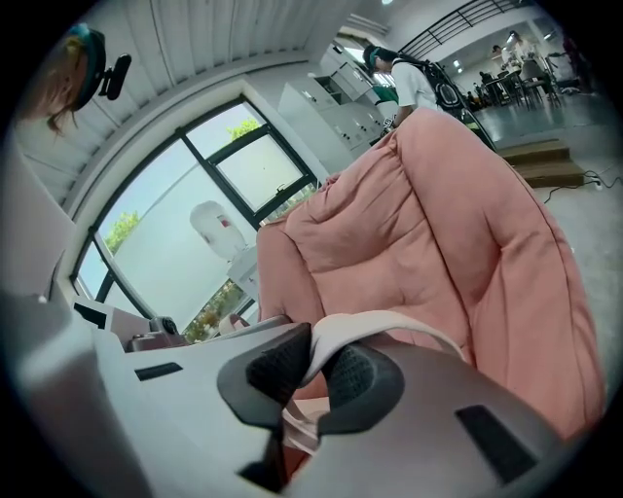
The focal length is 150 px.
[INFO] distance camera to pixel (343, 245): 37.1 cm
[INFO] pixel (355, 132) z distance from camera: 113.5 cm
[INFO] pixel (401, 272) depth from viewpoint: 30.4 cm
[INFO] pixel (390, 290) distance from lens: 32.6 cm
